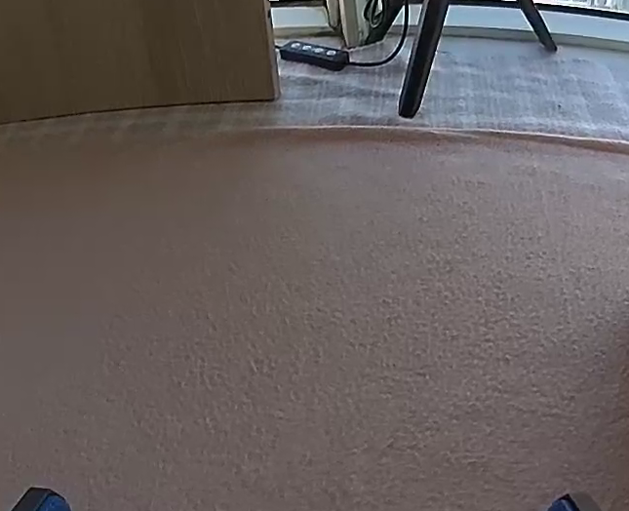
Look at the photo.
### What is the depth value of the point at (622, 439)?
9.9 in

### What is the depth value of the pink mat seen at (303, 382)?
11.7 in

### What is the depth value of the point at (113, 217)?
16.3 in

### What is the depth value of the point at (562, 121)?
17.3 in

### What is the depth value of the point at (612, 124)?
17.2 in

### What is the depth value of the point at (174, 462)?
10.7 in

